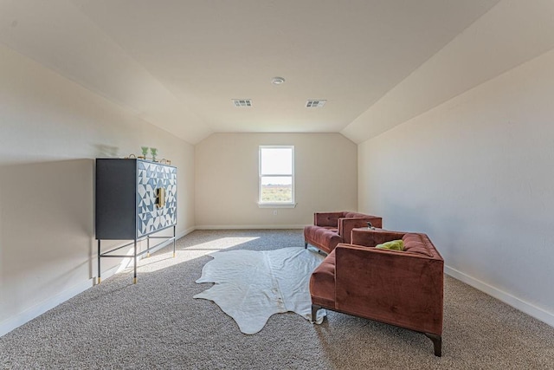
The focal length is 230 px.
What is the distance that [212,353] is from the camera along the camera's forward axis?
1.61 meters

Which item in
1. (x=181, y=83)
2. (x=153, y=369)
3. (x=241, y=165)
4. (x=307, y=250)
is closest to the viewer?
(x=153, y=369)

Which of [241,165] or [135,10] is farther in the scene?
[241,165]

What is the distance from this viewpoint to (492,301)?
7.61 ft

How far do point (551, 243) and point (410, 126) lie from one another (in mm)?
2486

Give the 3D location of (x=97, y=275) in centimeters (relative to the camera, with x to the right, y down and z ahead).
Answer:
(-220, 110, 277)

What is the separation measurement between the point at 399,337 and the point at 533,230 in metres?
1.63

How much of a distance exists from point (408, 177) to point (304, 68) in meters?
2.68

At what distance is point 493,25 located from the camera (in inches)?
73.9

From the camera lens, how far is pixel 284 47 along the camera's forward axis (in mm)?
2316

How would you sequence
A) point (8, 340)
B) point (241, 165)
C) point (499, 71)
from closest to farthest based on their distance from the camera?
point (8, 340)
point (499, 71)
point (241, 165)

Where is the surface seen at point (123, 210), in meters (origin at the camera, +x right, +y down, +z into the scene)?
(-1.88, 0.32, 2.77)

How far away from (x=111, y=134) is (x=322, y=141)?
15.4ft

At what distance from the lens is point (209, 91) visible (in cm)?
339

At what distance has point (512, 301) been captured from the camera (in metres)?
2.22

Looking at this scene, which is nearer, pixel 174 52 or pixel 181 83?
pixel 174 52

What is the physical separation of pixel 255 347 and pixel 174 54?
2.86 metres

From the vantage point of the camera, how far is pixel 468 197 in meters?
2.74

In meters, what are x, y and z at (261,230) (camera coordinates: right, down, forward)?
(-0.39, 1.17, 5.89)

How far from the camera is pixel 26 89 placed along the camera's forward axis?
2014mm

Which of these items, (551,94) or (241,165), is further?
(241,165)

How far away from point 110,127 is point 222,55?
6.10ft

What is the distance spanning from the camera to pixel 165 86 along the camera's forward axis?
3.21 m
